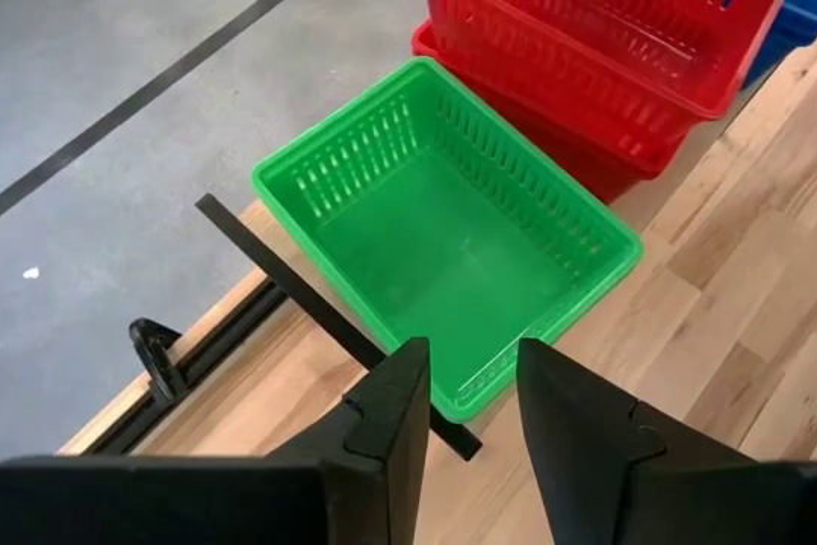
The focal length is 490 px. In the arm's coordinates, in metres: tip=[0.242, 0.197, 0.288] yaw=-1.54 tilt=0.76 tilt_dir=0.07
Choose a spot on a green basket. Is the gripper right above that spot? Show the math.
Green basket: at (450, 241)
Going straight down, the gripper lands at: (473, 421)
Gap right in the picture ≈ -0.009 m
Gap up in the picture ≈ 0.108 m
Picture right, in the arm's axes = (cos(yaw), sin(yaw)) = (cos(-1.54), sin(-1.54)) = (0.031, -1.000)
Picture up, in the arm's axes = (-sin(yaw), cos(yaw)) = (1.000, 0.031)
Move = gap right × picture right + gap up × picture up = -0.009 × (0.031, -1.000) + 0.108 × (1.000, 0.031) = (0.108, 0.012) m
Target = tip + move = (0.242, 0.197) + (0.108, 0.012) = (0.350, 0.209) m
Distance to move = √(0.108² + 0.012²) = 0.109 m
Lined up (within 0.02 m)? 0.109 ≥ 0.02, so no
